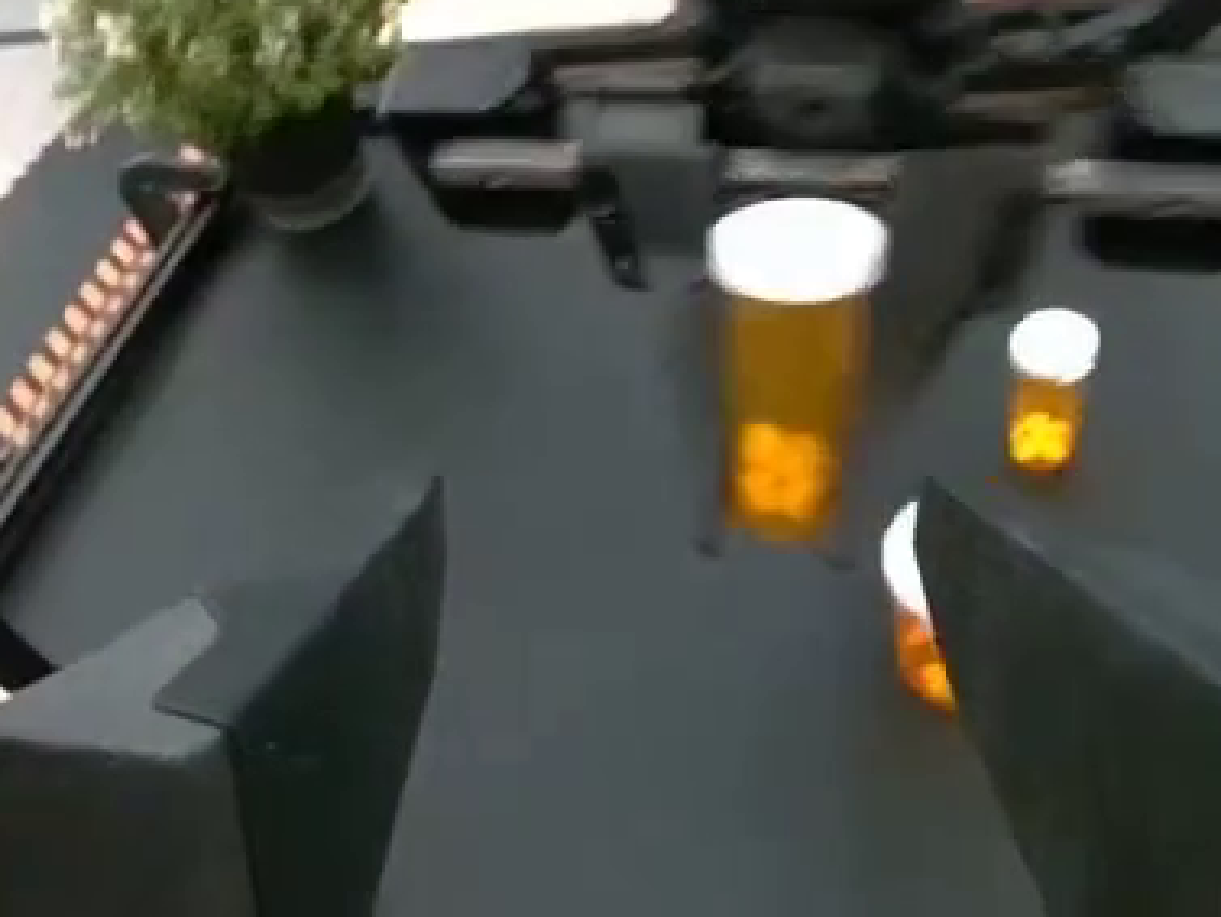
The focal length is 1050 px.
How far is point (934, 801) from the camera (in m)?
0.322
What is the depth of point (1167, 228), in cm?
21.3
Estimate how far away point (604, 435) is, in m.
0.453
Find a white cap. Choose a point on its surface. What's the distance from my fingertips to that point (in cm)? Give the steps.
Where the fingertips would meet: at (688, 527), depth ≈ 11.0 cm
White cap: at (795, 251), depth ≈ 17.3 cm
Forward = object depth − fingertip depth = 17.3 − 11.0 = 6.3 cm
Right of the fingertips ≈ 2.4 cm
Down from the fingertips ≈ -3.4 cm
Distance = √(forward² + right² + down²) = √(6.3² + 2.4² + (-3.4)²) = 7.6 cm
